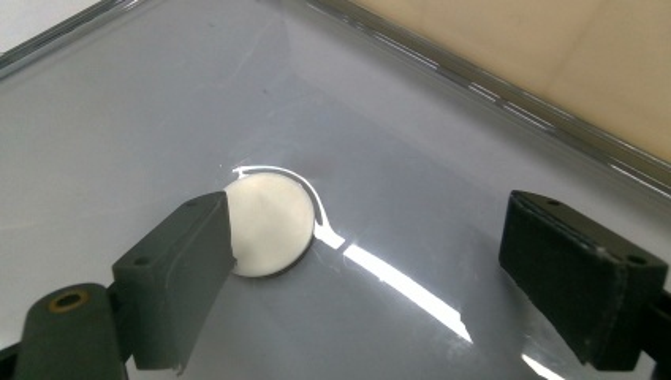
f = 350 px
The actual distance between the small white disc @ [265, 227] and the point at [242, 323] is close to 29 mm.
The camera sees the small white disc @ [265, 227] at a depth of 108 mm.
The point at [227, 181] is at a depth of 122 mm.
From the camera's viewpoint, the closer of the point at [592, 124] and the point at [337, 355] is the point at [337, 355].
